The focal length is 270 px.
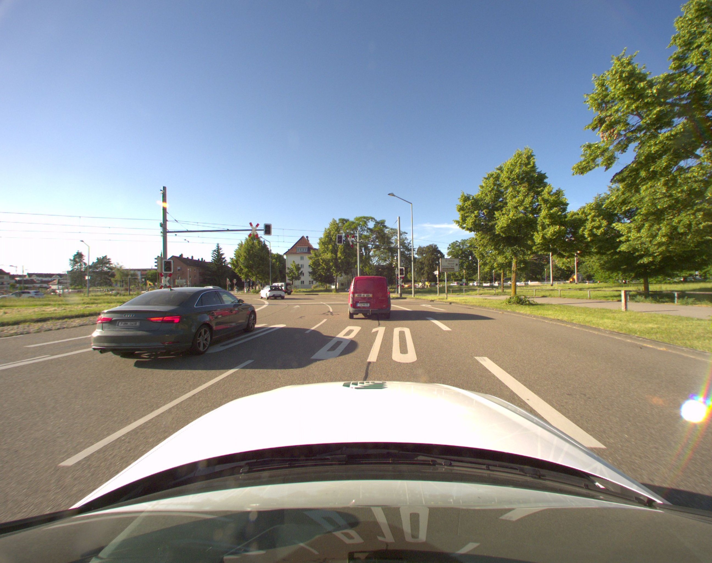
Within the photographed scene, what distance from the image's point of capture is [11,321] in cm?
931

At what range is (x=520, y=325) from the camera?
29.8ft

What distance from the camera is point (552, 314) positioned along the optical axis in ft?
36.3

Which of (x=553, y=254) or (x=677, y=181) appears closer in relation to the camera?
(x=677, y=181)

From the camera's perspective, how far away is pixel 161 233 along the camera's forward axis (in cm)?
1983

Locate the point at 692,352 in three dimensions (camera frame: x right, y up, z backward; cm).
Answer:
(673, -144, -540)

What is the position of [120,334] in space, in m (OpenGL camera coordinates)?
(-3.94, -0.89, -4.37)

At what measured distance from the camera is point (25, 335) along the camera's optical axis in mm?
7804

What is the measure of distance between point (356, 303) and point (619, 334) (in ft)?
25.4

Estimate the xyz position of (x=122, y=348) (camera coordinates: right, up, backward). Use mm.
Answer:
(-3838, -1099, -4296)

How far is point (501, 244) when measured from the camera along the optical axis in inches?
685

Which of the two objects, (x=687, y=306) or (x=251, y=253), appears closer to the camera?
(x=687, y=306)

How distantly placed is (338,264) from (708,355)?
37.3 m

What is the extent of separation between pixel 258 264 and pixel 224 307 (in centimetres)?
4605

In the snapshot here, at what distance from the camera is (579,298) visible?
18401 millimetres

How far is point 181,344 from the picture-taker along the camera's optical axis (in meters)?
4.96

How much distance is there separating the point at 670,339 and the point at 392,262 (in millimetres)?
47129

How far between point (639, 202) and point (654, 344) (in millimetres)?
4079

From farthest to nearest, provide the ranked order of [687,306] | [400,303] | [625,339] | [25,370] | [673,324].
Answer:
[400,303], [687,306], [673,324], [625,339], [25,370]

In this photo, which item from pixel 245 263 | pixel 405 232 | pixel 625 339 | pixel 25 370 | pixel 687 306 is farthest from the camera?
pixel 405 232

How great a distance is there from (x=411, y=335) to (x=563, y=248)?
1285cm

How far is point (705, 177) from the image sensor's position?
586 centimetres

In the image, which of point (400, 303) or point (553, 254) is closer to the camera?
point (553, 254)
